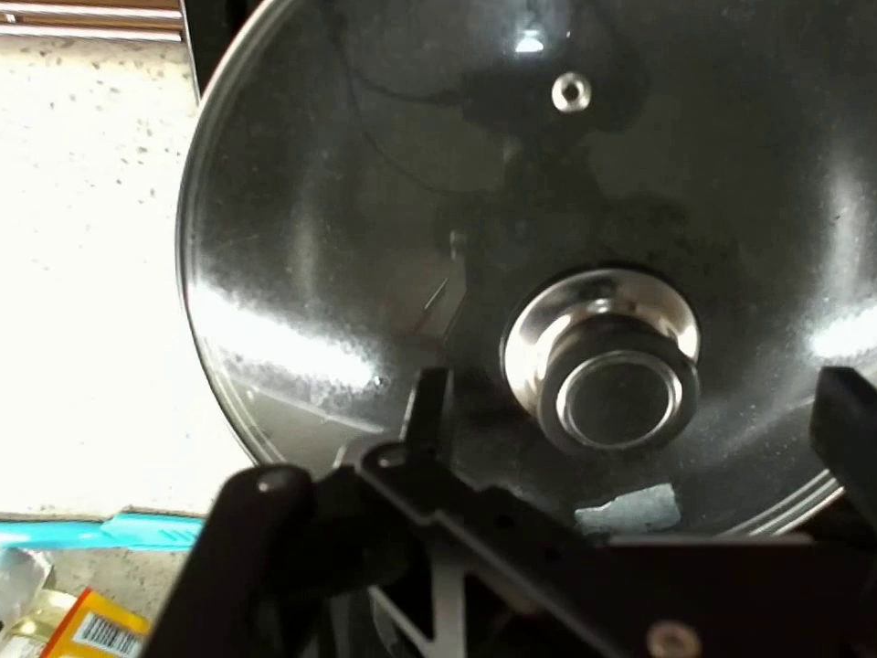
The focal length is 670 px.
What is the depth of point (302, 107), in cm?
18.5
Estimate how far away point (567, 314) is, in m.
0.19
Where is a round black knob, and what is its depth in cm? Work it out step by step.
Pixel: (619, 385)
Endpoints: (541, 382), (698, 388)
Apparent size = √((698 - 541)² + (388 - 382)²) = 157 px
True size ≈ 4.3 cm
Depth = focal length × true size / apparent size = 670 × 4.3 / 157 = 18.4 cm
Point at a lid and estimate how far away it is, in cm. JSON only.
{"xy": [643, 193], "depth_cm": 19.2}
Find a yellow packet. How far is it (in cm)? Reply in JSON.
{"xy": [103, 631], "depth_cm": 44.7}
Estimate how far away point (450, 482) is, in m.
0.11
